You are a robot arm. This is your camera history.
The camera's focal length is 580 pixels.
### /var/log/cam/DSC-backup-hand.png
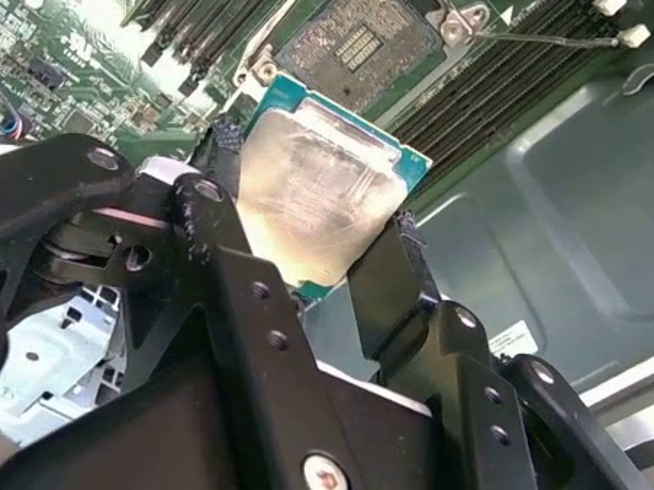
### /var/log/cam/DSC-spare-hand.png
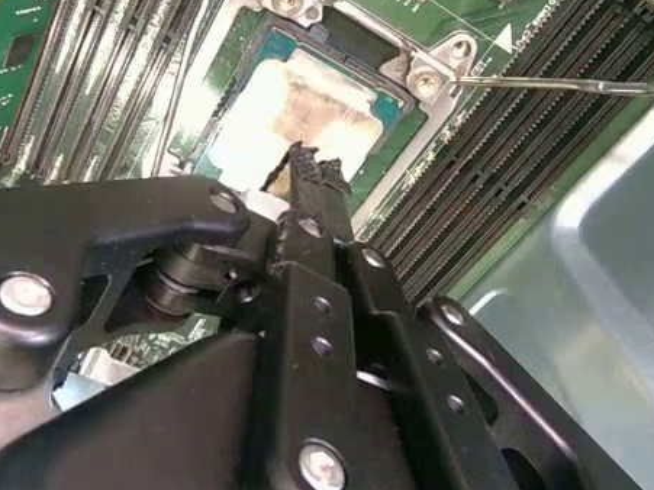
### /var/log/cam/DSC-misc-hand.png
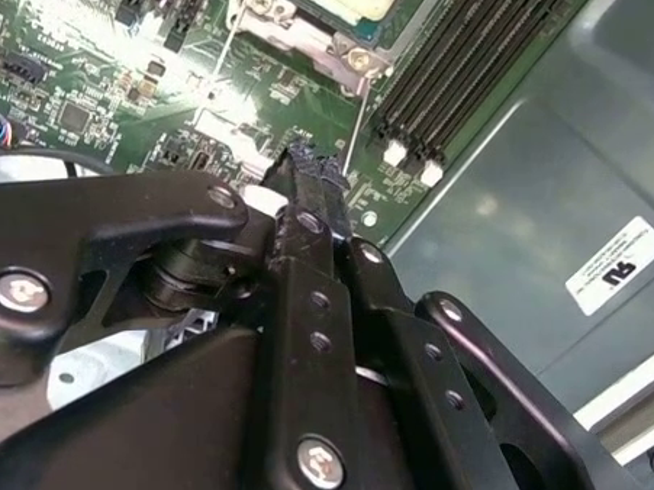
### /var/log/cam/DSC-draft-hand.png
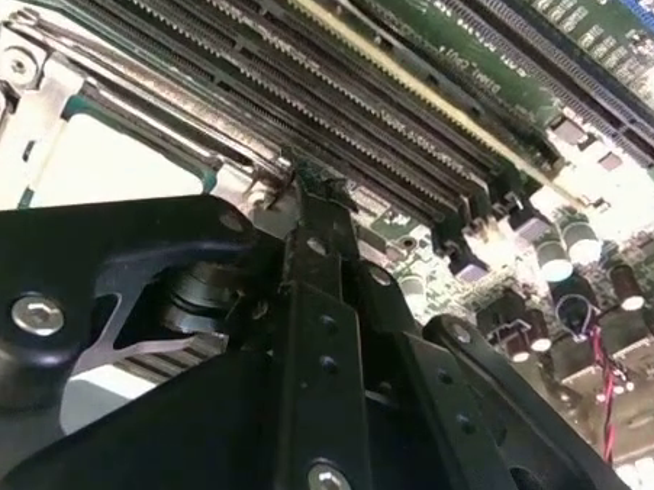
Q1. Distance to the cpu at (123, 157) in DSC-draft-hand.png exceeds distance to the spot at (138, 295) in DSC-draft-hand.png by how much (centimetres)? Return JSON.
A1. {"value_cm": 4.9}

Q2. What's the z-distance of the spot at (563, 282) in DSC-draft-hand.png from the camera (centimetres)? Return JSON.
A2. {"value_cm": 17.6}

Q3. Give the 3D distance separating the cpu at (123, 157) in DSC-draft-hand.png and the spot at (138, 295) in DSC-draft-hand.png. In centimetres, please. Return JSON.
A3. {"value_cm": 6.1}

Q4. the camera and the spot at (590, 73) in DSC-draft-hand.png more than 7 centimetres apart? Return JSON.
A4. {"value": true}

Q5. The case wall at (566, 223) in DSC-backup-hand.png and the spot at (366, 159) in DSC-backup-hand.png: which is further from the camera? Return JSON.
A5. {"value": "case wall at (566, 223) in DSC-backup-hand.png"}

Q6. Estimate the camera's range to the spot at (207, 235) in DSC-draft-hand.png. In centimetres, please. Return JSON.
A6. {"value_cm": 10.3}

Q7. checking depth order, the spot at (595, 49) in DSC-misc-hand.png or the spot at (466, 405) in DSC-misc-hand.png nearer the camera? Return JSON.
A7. {"value": "spot at (466, 405) in DSC-misc-hand.png"}

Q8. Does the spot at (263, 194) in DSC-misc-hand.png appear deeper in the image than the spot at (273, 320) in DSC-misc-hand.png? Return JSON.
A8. {"value": true}

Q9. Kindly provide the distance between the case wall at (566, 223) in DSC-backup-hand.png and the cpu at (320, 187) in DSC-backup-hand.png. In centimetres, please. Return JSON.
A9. {"value_cm": 14.2}

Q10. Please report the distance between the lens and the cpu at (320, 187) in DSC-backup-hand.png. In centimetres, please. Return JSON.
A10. {"value_cm": 14.3}

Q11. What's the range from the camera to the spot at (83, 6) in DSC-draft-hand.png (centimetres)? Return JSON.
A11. {"value_cm": 12.3}

